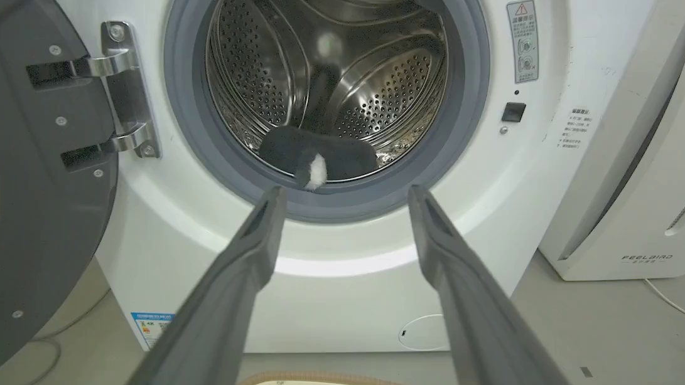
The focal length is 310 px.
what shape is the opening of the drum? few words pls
Round, like a circle
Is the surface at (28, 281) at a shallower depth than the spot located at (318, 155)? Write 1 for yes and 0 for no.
1
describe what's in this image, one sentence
Two grey gripper fingers point toward a white front-loading washing machine with its door swung open and a dark cloth item with a whitish patch lying at the front of the metal drum.
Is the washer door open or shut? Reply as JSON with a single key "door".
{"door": "open"}
